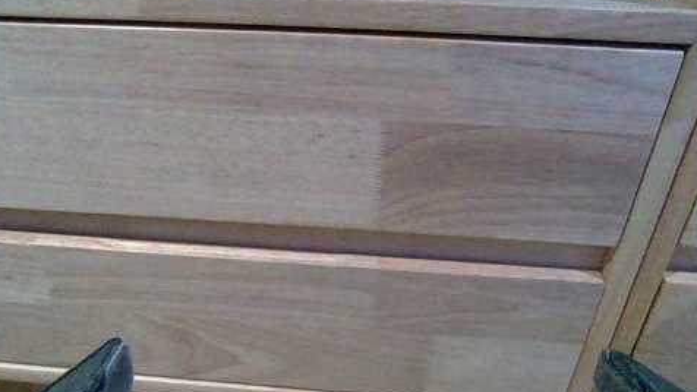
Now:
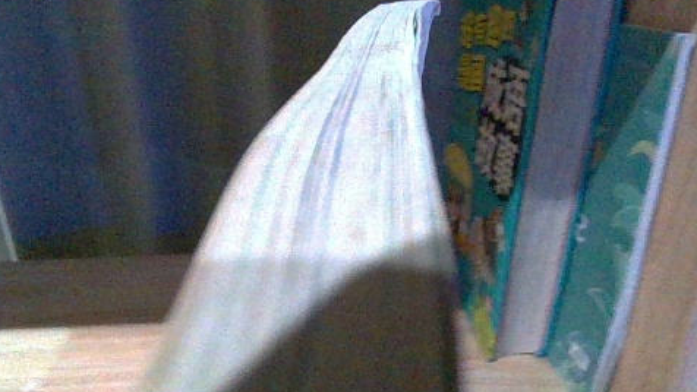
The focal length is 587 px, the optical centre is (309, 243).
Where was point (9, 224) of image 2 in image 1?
out of view
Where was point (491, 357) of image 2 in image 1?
out of view
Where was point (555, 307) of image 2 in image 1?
out of view
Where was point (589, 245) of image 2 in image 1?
out of view
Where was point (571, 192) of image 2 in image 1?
out of view
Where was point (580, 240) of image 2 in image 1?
out of view
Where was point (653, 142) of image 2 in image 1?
out of view
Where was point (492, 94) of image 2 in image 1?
out of view
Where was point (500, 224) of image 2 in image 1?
out of view
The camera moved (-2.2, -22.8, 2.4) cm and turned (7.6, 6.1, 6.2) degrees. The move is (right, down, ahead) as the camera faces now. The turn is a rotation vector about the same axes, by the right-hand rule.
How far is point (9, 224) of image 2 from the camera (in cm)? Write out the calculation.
Match in image 1: out of view, so can't triangulate
Depth ≈ 66.8 cm
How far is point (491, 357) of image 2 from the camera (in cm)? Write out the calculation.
Match in image 1: out of view, so can't triangulate
Depth ≈ 42.1 cm
